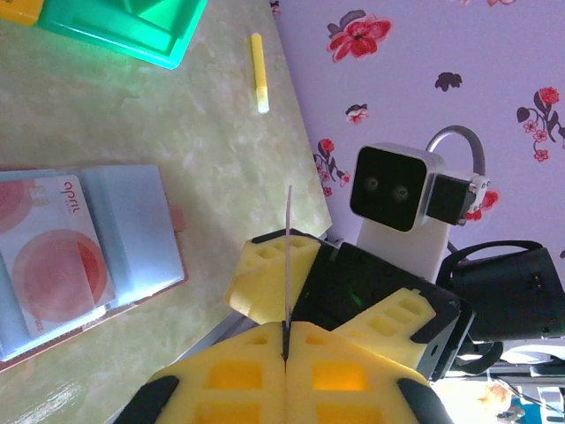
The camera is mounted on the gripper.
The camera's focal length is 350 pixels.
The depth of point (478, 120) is 23 inches.
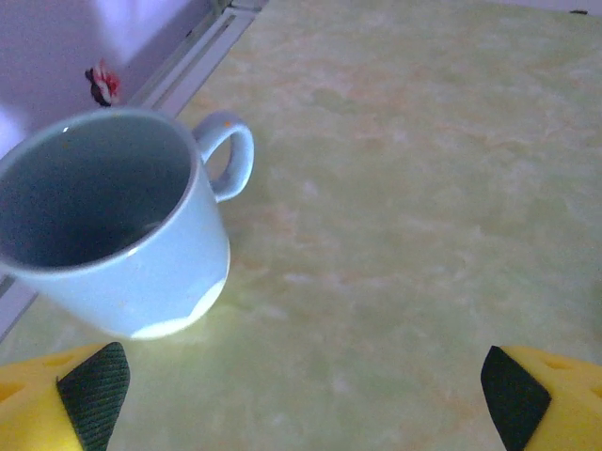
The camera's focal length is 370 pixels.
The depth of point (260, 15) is 16 inches.
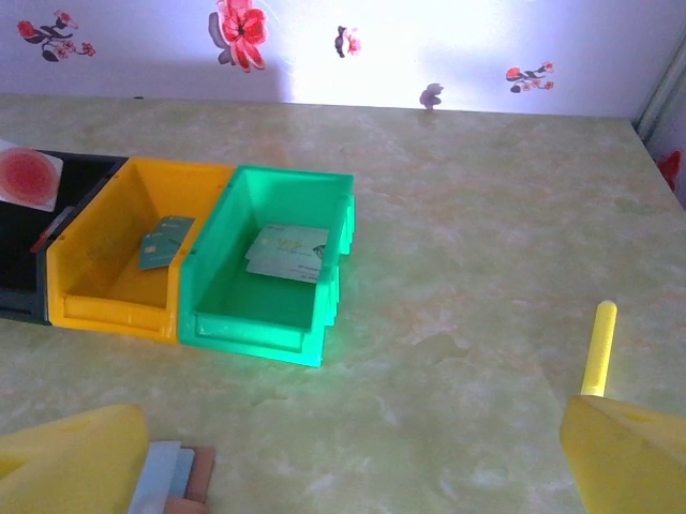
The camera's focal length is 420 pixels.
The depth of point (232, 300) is 16 inches.
